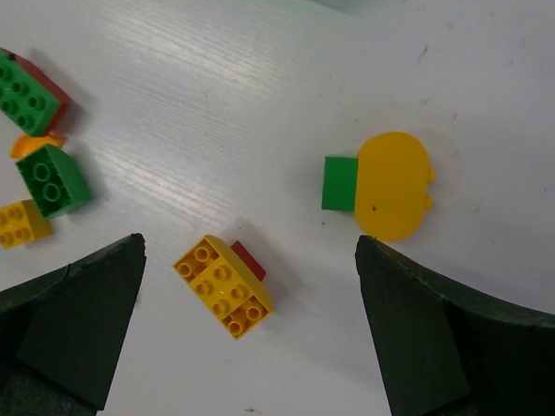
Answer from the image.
Operator: How far laterally do the gripper fingers have to travel to be aligned with the green studded brick @ (341,168)? A rough figure will do.
Robot: Right 0.05 meters
Operator: Is the yellow brick @ (20,223) positioned to the left or right of the gripper in this frame?
Robot: Left
Operator: How far into the scene is the yellow brick @ (20,223), counting from the camera? A rough figure will do.
Robot: About 0.28 meters
Operator: How much reach is still needed along the approach axis to get level with the green studded brick @ (341,168)? A rough figure will do.
Robot: About 0.07 meters
